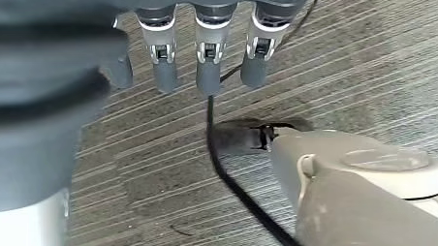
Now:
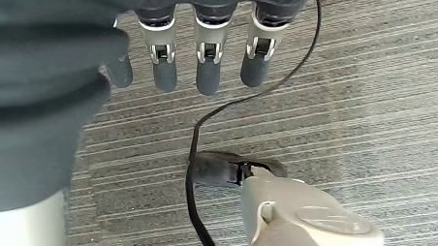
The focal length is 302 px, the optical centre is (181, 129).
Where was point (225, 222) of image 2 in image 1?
[257, 189]
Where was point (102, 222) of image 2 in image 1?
[136, 208]
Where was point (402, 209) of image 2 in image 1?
out of view
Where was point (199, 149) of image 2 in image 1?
[217, 121]
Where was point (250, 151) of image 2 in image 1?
[270, 113]
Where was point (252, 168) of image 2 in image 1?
[275, 129]
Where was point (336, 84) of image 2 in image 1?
[353, 23]
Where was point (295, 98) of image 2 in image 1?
[310, 48]
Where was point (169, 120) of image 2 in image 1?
[182, 97]
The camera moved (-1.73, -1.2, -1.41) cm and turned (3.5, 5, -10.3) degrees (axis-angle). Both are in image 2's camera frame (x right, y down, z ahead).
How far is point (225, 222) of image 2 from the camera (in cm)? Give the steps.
Same point in image 1: (257, 189)
Lens distortion: small
With the camera's turn undone = (257, 189) rotated by (-3.5, -5, 10.3) degrees = (217, 218)
Shift in x = 217 - 225 = -8 px, too small to triangulate
Depth: about 58.6 cm
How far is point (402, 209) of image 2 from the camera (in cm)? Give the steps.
Same point in image 1: out of view, so can't triangulate
Depth: about 53.9 cm
